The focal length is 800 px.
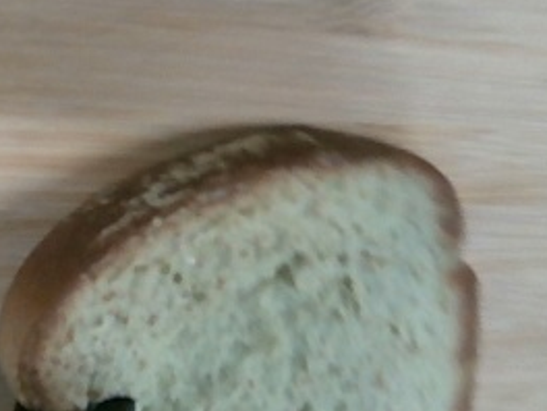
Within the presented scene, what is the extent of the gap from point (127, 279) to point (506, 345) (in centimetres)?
12.8

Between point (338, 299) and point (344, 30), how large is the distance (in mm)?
55

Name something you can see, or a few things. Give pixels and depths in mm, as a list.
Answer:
- wooden cutting board (83, 46): 146 mm

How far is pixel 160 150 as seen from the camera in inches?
6.40

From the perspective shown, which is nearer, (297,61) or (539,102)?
(297,61)

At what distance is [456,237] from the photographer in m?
0.181

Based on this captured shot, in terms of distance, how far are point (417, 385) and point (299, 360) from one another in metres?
0.034

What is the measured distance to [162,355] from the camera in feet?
0.500

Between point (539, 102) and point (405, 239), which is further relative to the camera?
point (539, 102)

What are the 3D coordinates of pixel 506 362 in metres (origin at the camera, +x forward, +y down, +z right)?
(0.236, 0.042, 0.062)

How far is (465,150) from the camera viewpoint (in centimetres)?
19.5

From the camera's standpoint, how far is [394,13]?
171mm

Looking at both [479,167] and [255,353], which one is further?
[479,167]

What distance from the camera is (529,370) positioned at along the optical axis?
0.791 feet

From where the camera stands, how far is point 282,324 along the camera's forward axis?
16.4cm

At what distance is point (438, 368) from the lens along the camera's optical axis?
191 mm

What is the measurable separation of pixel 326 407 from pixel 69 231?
70mm

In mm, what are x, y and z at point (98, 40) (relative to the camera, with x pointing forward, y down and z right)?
(147, -31, -33)
